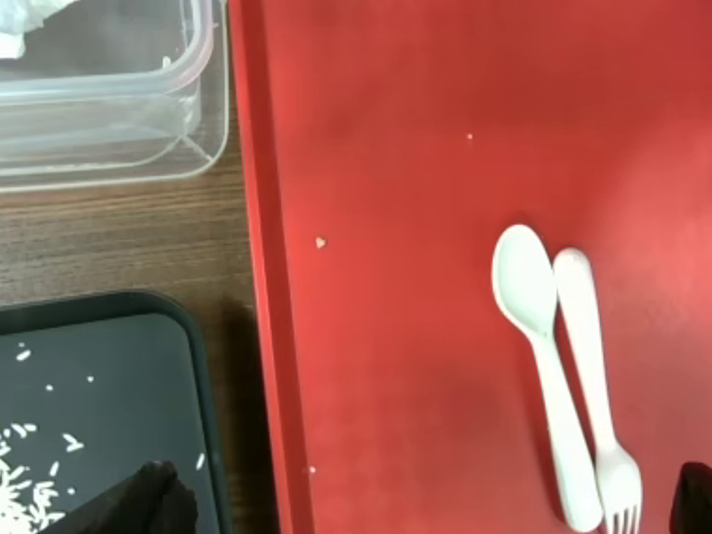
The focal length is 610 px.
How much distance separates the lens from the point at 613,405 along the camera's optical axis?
0.999 feet

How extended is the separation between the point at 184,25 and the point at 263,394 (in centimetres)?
16.7

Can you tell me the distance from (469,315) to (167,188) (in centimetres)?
15.0

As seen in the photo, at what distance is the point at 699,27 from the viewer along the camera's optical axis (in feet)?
1.057

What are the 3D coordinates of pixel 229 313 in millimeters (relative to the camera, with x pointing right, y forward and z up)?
(-55, 280, -21)

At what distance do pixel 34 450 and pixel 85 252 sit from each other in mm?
83

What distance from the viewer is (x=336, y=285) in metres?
0.285

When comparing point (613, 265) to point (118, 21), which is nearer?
point (118, 21)

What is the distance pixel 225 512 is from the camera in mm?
270

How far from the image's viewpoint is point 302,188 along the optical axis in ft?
0.933

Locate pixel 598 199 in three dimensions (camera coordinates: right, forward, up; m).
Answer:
(0.128, 0.308, 0.036)

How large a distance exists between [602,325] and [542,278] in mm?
47

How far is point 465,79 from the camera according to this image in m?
0.299

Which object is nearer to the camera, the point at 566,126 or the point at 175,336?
the point at 175,336

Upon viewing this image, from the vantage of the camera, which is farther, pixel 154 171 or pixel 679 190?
pixel 679 190

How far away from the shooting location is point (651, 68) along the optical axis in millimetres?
316

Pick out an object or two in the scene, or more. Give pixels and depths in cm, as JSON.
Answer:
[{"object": "black tray", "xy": [115, 371], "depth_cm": 26.9}, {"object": "white spoon", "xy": [527, 287], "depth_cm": 28.9}]

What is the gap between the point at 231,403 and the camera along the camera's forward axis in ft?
0.913
